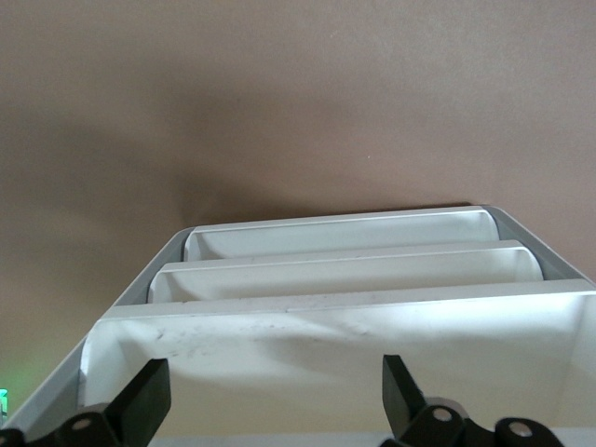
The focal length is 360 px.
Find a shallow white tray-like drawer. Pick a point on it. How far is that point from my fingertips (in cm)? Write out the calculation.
Where the fingertips would meet: at (278, 364), depth ≈ 16.4 cm
Shallow white tray-like drawer: at (468, 223), depth ≈ 29.3 cm
Forward = object depth − fingertip depth = 29.3 − 16.4 = 12.9 cm
Right of the fingertips ≈ 14.7 cm
Down from the fingertips ≈ -6.5 cm
Distance = √(forward² + right² + down²) = √(12.9² + 14.7² + (-6.5)²) = 20.6 cm
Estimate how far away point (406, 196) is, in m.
0.310
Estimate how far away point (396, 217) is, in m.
0.301
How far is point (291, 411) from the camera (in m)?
0.210
